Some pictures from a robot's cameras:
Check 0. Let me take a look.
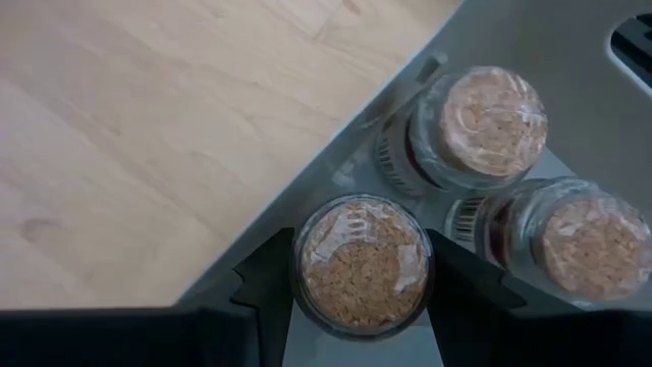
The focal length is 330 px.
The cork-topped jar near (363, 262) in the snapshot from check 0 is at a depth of 8.1cm.
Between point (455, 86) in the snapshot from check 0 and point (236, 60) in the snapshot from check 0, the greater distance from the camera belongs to point (236, 60) in the snapshot from check 0.
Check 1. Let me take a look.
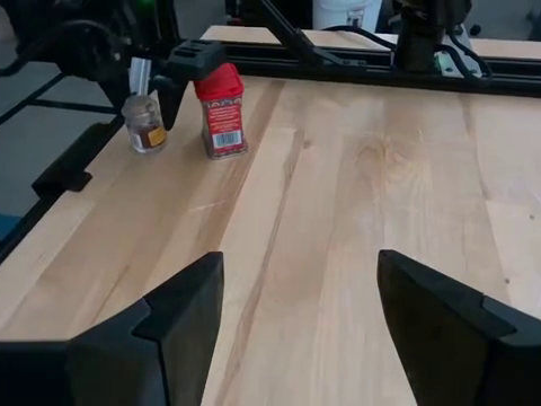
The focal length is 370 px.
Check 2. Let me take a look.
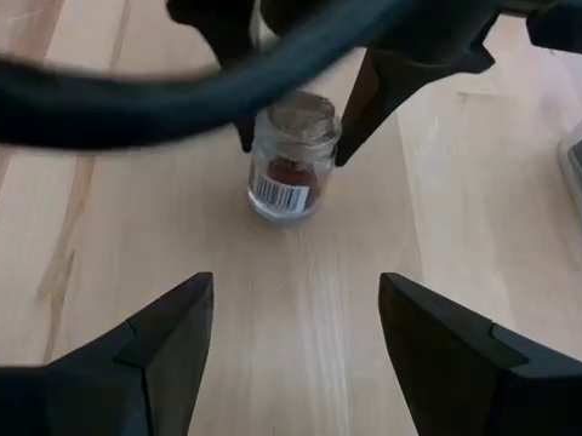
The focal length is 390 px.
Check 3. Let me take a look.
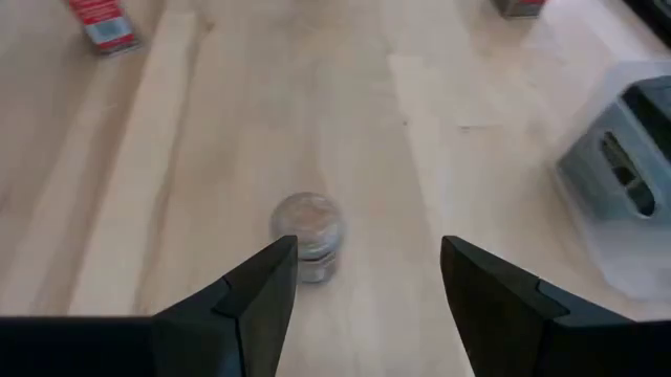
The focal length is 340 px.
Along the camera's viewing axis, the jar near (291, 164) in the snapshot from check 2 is 18.4cm out.
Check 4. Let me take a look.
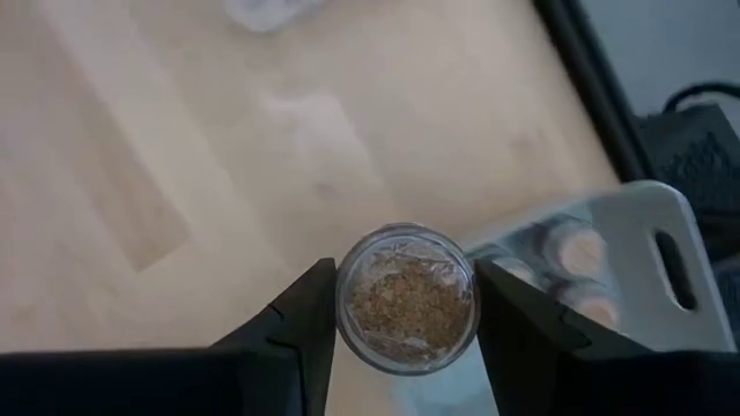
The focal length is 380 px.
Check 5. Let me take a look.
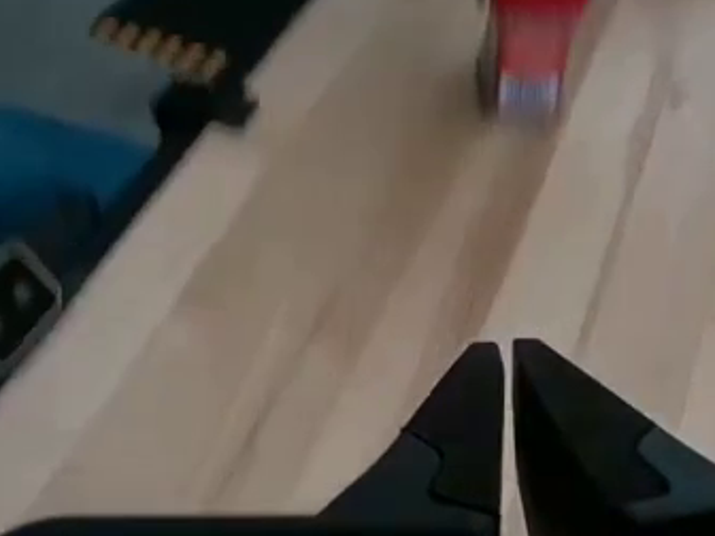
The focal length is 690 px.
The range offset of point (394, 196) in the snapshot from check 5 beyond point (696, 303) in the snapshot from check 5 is 4.9cm.
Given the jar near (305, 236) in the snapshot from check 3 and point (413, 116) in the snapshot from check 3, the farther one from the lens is point (413, 116) in the snapshot from check 3.
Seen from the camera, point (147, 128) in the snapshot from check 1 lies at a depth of 40.7cm.
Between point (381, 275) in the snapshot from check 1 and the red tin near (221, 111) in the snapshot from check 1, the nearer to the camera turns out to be point (381, 275) in the snapshot from check 1.
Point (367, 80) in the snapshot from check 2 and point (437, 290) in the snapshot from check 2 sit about 11.7cm from each other.
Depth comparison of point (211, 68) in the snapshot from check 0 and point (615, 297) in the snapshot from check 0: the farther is point (211, 68) in the snapshot from check 0.
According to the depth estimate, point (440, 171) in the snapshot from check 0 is 9.3cm from the camera.
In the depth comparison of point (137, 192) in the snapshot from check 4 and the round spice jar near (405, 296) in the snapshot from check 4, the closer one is the round spice jar near (405, 296) in the snapshot from check 4.
